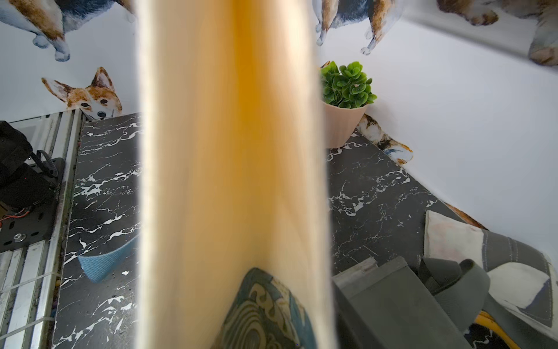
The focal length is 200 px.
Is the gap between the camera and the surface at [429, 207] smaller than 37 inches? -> yes
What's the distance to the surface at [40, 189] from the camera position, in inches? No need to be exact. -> ~15 inches
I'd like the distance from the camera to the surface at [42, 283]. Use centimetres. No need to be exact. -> ~30 centimetres
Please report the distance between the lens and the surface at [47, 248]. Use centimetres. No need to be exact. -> ~33 centimetres
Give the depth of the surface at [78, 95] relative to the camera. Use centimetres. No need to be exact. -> ~56 centimetres
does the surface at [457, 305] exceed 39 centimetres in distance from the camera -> no
